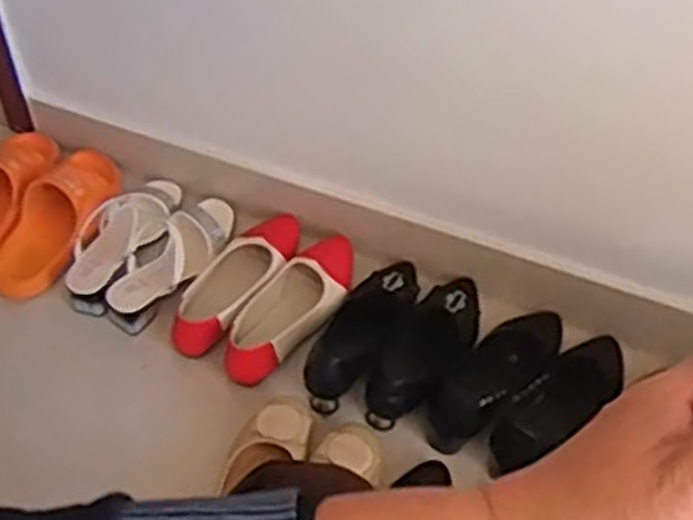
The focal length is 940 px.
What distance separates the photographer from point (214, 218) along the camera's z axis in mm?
1246

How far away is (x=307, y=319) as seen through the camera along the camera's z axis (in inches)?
45.36

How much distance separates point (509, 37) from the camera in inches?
53.57

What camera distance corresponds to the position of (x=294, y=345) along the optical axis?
1156 mm

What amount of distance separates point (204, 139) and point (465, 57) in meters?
0.422

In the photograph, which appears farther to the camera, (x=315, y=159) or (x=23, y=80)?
(x=315, y=159)

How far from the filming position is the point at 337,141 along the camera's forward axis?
1.565m

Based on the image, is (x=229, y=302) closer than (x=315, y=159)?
Yes

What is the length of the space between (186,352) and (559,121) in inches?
24.76

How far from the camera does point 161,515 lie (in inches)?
14.70

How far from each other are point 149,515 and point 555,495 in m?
0.159

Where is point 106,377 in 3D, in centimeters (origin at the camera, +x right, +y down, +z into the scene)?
(-30.4, 14.9, 116.6)

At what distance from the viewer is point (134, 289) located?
1163 millimetres

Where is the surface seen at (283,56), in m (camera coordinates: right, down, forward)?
(-0.100, -0.319, 1.475)

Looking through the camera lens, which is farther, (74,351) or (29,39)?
(29,39)

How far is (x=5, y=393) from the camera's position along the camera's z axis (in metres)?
1.161

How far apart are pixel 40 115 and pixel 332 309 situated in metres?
0.530

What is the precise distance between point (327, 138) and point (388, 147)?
0.369 feet

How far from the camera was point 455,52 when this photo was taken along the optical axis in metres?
1.396

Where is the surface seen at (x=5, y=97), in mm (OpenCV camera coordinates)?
(-488, -234, 1307)

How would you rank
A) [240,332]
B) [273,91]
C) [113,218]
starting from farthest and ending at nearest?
[273,91] > [113,218] > [240,332]

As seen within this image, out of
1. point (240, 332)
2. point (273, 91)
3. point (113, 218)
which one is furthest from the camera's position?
point (273, 91)

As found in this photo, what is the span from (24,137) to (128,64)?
200 mm
